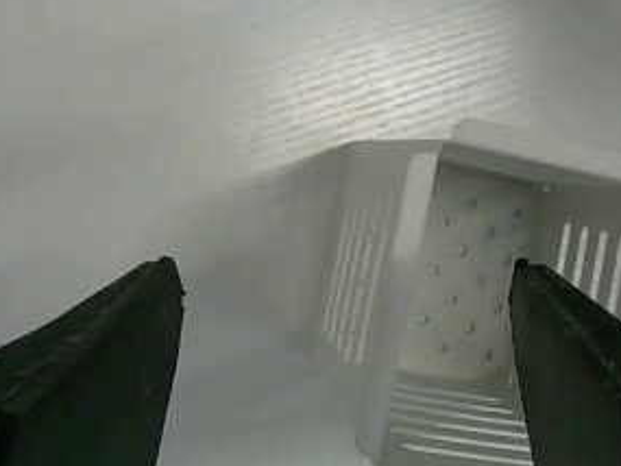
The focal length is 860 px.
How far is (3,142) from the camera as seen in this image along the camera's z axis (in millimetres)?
274

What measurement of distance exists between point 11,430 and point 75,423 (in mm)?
17

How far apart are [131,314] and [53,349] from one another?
20mm

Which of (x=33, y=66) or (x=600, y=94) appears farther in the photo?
(x=600, y=94)

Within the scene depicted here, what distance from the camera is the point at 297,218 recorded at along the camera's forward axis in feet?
0.948

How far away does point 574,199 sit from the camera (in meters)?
0.278

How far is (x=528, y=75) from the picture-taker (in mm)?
296

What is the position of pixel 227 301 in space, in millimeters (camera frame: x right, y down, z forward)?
(-27, 22, 288)

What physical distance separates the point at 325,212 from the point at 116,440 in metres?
0.177

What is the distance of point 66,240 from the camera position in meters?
0.280

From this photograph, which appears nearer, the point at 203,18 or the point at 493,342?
the point at 203,18

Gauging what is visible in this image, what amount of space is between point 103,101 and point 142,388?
16.4cm

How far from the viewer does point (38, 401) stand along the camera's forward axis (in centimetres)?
9.3

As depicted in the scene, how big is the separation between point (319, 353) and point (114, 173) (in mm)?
90

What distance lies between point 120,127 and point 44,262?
0.049m

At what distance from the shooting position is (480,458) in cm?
21.9

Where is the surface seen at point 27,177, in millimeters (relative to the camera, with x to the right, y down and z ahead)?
(-89, -18, 276)

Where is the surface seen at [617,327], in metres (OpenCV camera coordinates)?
(0.039, 0.012, 0.107)

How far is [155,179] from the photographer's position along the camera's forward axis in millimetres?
281

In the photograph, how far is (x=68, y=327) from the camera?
0.374ft

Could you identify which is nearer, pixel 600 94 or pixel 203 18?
pixel 203 18
